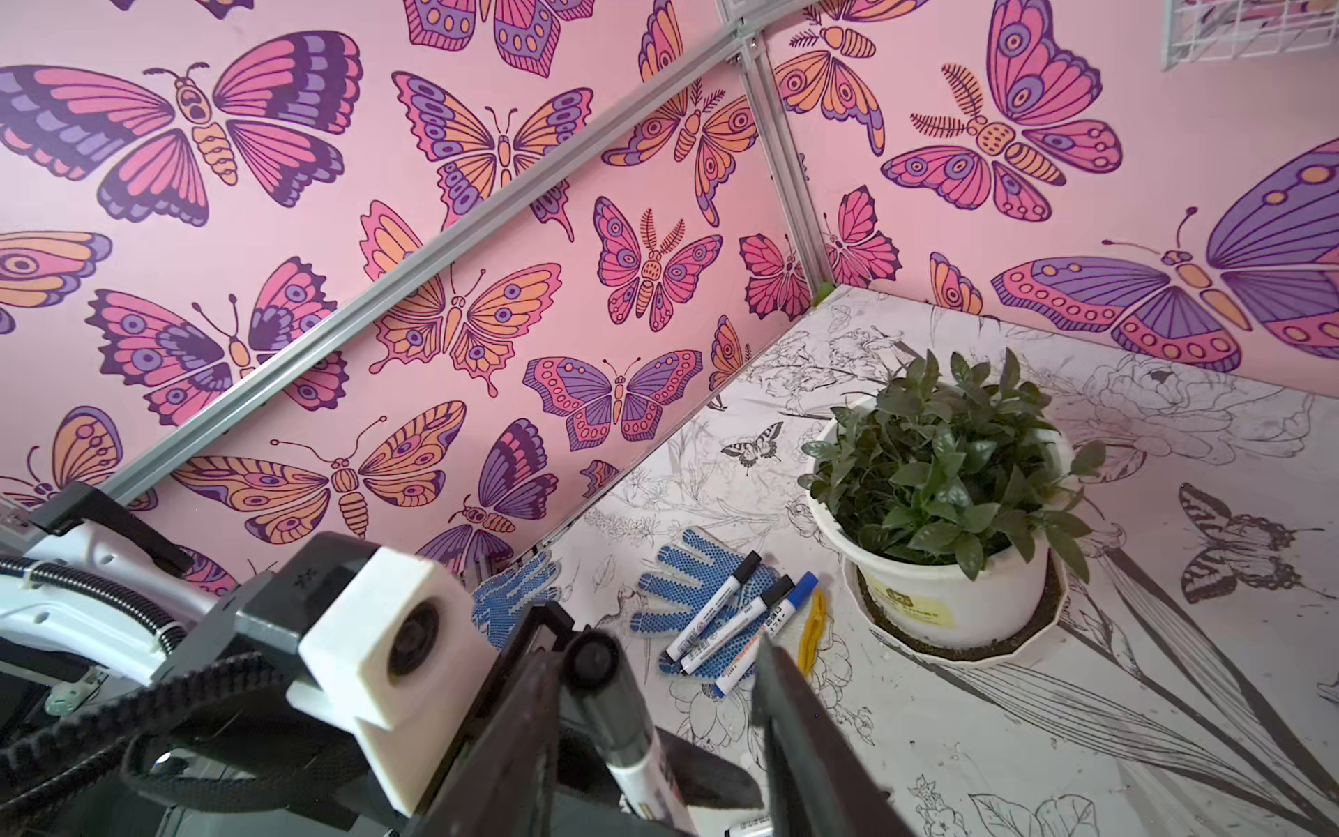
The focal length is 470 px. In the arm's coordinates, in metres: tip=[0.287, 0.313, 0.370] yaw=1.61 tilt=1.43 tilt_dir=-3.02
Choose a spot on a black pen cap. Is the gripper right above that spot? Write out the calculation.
Black pen cap: pixel (783, 585)
Going straight down, the gripper lands at: (651, 676)
Gap right in the picture ≈ -0.030 m, ignoring height (the point only appears right of the landing spot because of the viewpoint)
Gap up in the picture ≈ 0.229 m
Picture right, in the arm's axes = (cos(yaw), sin(yaw)) = (cos(1.61), sin(1.61)) = (-0.039, 0.999)
Picture up, in the arm's axes = (-sin(yaw), cos(yaw)) = (-0.999, -0.039)
Move = gap right × picture right + gap up × picture up = -0.030 × (-0.039, 0.999) + 0.229 × (-0.999, -0.039) = (-0.228, -0.039) m
Goal = tip + move = (0.287, 0.313) + (-0.228, -0.039) = (0.059, 0.274) m
Length of the move = √((-0.228)² + (-0.039)²) = 0.231 m
Lined up (within 0.02 m)? 0.231 ≥ 0.02, so no
